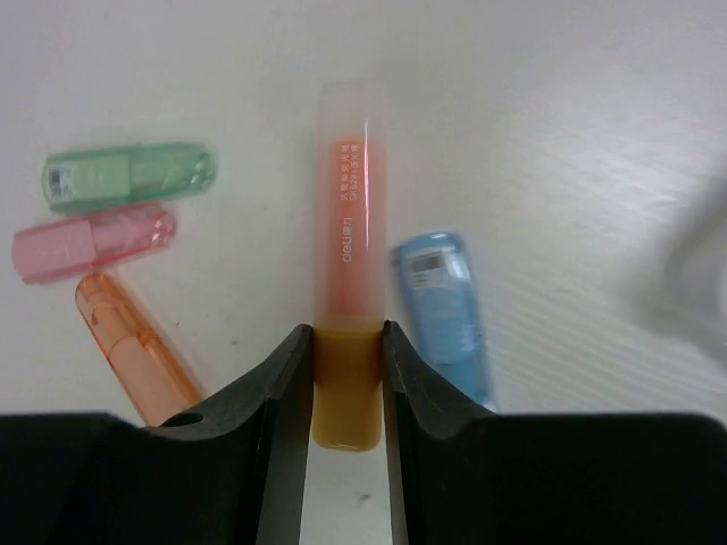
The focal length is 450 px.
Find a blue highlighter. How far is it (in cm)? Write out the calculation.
Pixel: (443, 312)
Opposite edges: (412, 331), (479, 317)
Apparent size = sqrt((479 - 412)**2 + (331 - 317)**2) = 68 px
True size ~ 2.5 cm
Depth = focal length * true size / apparent size = 450 * 2.5 / 68 = 16.5 cm
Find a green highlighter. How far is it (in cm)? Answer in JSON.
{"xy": [131, 176], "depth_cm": 19.1}
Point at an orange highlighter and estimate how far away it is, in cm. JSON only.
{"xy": [349, 250], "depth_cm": 14.3}
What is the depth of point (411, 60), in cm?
17.4
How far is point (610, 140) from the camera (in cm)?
16.0
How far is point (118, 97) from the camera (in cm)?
20.3
